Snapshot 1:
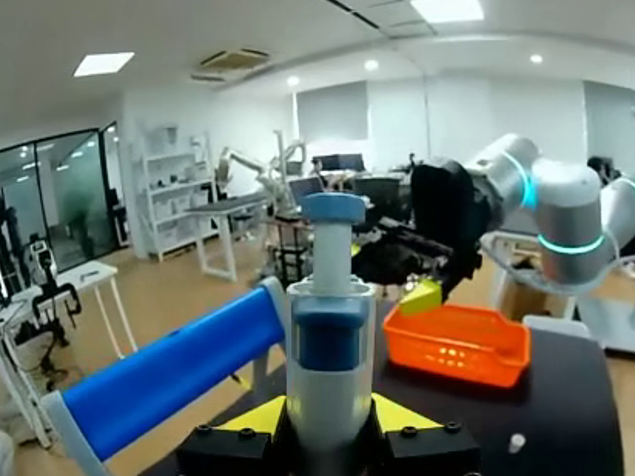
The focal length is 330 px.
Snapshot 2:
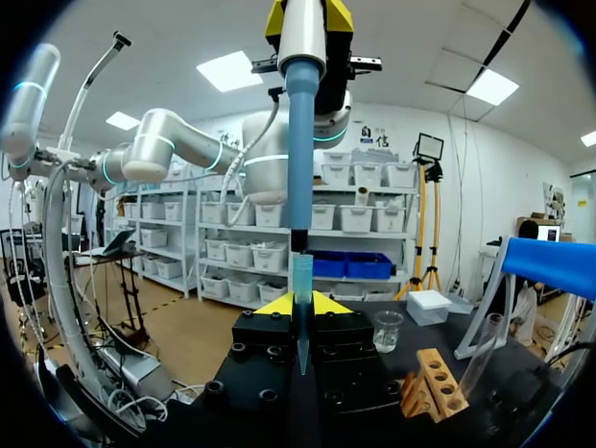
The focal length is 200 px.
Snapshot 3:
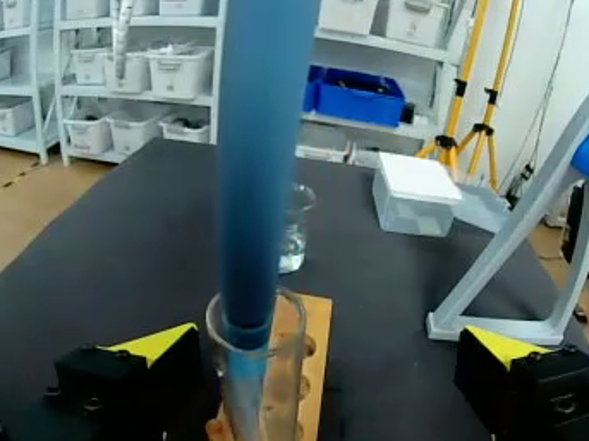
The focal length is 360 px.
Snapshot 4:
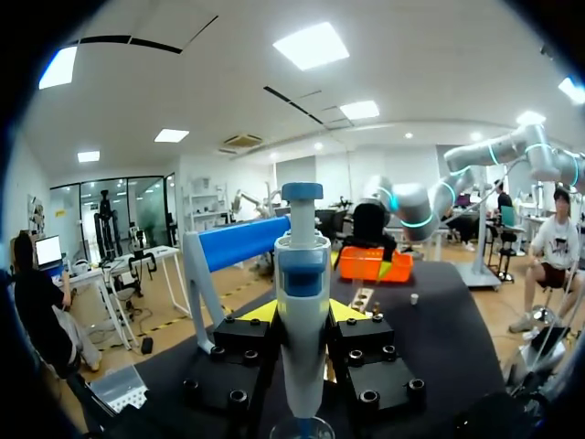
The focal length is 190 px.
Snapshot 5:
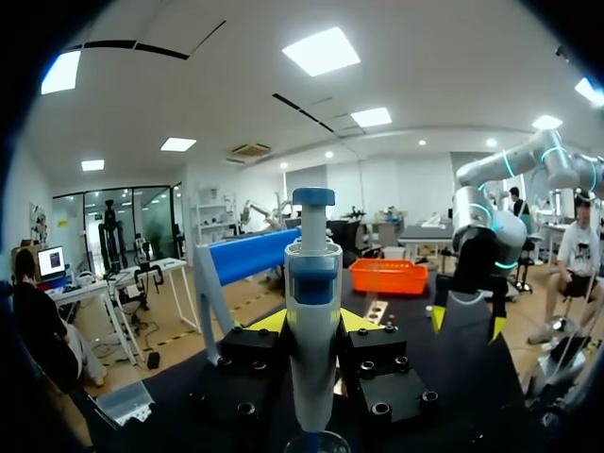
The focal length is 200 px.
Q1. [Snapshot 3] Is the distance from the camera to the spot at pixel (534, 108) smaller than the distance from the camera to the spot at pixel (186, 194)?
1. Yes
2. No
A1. 2

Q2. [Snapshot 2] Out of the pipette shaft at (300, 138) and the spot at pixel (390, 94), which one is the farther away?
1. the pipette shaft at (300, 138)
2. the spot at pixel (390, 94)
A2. 2

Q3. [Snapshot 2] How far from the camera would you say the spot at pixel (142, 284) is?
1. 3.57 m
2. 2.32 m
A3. 2

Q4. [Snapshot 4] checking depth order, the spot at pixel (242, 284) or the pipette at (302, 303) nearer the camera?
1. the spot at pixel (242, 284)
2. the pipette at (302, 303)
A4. 2

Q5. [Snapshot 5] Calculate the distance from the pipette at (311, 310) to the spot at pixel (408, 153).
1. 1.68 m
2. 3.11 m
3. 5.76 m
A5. 3

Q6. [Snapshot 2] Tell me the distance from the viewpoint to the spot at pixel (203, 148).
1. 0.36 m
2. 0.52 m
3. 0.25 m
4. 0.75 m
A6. 2

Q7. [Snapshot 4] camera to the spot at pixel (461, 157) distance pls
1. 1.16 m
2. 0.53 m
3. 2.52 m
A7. 2

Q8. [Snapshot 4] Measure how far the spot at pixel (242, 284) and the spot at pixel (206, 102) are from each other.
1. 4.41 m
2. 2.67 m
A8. 2

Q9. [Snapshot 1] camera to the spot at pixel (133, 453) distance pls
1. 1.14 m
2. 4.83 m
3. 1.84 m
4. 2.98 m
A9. 1

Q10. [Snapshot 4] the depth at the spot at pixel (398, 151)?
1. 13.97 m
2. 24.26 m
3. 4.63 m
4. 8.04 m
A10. 3

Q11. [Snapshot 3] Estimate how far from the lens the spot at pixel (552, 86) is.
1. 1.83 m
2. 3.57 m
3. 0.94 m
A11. 1

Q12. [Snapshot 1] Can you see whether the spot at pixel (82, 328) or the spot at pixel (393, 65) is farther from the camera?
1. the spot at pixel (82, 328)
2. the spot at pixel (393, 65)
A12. 2

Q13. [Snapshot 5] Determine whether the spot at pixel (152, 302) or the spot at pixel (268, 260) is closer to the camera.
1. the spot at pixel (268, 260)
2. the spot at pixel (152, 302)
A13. 1

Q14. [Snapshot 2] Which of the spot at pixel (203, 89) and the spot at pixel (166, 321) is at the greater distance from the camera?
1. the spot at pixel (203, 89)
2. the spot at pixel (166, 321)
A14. 1

